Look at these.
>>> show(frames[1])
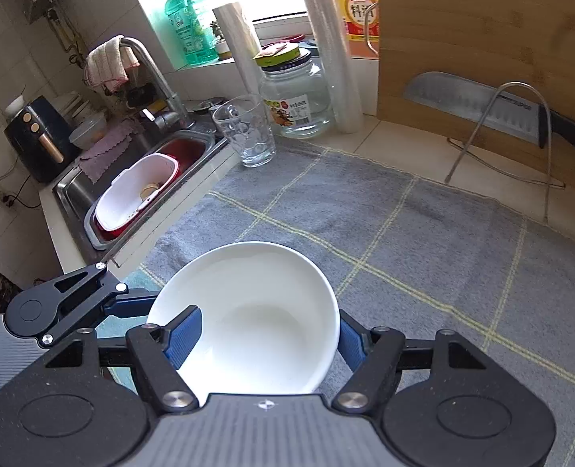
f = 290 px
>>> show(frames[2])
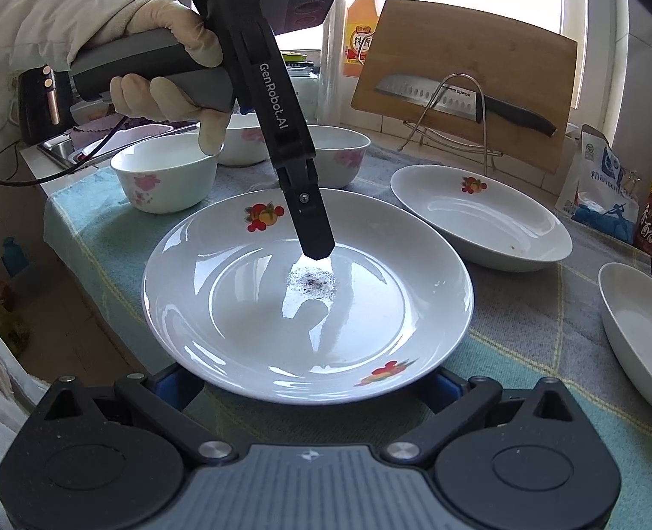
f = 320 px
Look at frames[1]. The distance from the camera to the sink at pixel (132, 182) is 610 mm.
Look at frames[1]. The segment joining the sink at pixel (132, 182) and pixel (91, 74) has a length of 291 mm.
